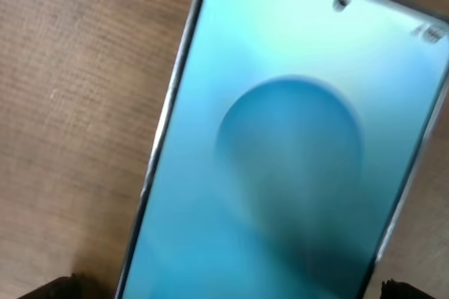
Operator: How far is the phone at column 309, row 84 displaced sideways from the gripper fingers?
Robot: 0.8 inches to the right
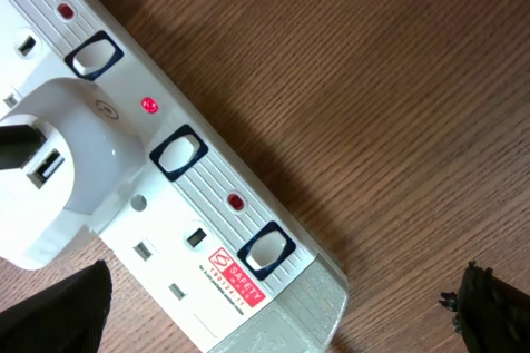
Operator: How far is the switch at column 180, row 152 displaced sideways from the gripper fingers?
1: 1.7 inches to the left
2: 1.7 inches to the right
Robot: 1: 1.7 inches to the left
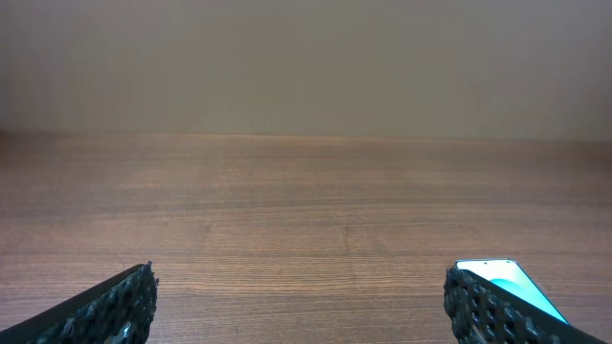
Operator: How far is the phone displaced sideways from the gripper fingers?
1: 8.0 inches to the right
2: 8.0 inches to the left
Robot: 1: 8.0 inches to the right
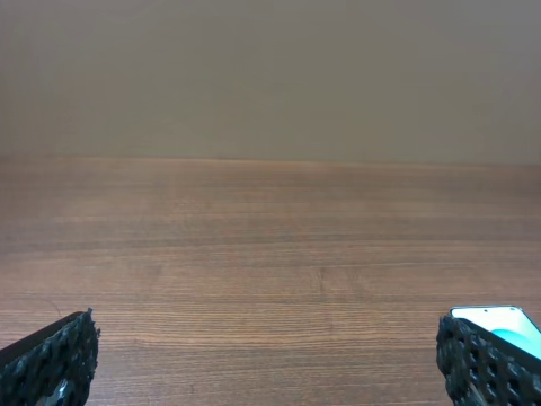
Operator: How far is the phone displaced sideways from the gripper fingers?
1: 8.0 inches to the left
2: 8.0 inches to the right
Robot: 2: 8.0 inches to the right
